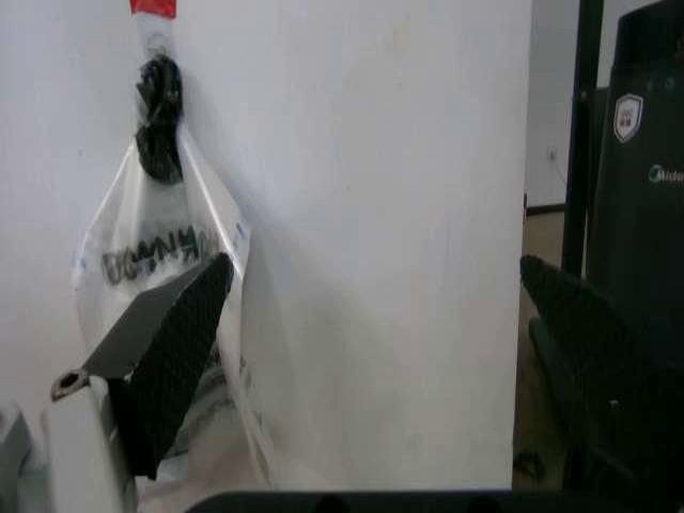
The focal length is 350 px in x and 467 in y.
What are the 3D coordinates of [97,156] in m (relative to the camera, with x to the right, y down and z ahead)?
(-0.335, -0.108, 0.480)

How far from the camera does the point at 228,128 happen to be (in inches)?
18.93

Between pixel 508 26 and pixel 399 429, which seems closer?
pixel 508 26

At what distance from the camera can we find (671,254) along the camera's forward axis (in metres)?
0.419

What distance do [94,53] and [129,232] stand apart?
18.4cm

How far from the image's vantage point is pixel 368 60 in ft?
1.553

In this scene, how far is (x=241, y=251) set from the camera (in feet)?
1.354

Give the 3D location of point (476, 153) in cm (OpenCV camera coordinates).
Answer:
(20.0, -11.6, 50.2)

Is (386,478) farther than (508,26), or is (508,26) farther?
(386,478)

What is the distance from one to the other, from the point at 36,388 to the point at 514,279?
2.470ft

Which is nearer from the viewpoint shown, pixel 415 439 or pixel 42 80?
pixel 42 80

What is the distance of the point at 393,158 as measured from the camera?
0.498 metres

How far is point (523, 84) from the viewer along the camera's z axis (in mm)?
486

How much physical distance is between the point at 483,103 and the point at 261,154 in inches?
12.57

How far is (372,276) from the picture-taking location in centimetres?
52.8

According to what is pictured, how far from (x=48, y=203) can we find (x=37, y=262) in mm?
70

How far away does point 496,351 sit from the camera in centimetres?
55.9

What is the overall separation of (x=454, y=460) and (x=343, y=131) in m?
0.448

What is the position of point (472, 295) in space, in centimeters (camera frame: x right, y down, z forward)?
(21.0, 4.1, 54.1)

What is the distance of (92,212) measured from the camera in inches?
19.41

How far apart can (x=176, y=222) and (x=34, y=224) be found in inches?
8.39
